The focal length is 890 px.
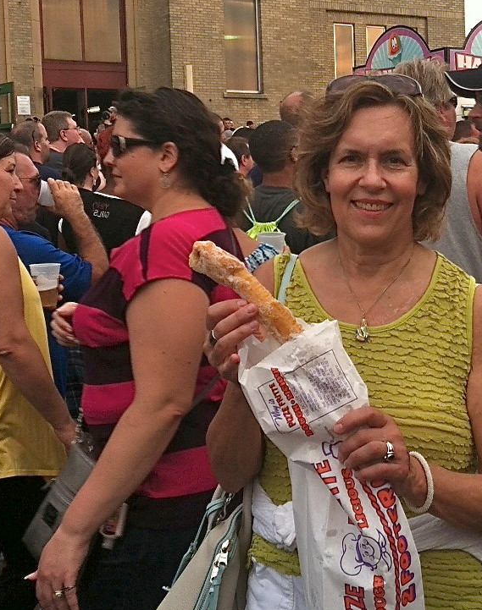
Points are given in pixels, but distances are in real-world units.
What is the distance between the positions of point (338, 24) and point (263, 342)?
95.0 feet

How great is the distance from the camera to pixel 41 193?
588cm

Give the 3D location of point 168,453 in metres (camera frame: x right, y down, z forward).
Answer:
(-0.20, 0.41, 2.47)

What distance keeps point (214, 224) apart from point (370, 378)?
2.54 ft

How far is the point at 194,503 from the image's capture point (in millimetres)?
2536

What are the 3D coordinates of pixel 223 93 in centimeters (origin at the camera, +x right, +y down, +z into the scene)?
(-50, -599, 2510)

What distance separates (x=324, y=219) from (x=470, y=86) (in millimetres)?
1236

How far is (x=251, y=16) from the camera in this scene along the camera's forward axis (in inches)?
1025

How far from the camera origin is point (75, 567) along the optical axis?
233 centimetres

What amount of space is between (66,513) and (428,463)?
3.24 feet

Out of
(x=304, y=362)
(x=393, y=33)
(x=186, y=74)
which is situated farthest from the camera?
(x=186, y=74)

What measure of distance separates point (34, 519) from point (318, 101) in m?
1.41

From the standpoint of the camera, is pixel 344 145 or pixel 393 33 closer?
pixel 344 145

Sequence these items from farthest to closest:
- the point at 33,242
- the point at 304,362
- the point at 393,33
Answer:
the point at 393,33 → the point at 33,242 → the point at 304,362

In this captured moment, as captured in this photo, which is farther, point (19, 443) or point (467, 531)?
point (19, 443)

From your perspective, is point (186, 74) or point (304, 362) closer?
point (304, 362)

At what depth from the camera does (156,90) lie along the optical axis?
2758 mm

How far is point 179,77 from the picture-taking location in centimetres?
2478

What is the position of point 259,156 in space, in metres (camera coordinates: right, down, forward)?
(0.11, -0.90, 5.40)

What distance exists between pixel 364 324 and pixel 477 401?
308 millimetres

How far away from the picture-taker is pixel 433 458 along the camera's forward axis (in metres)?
1.97

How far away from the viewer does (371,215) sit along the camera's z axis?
213cm

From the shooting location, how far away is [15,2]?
2359 cm
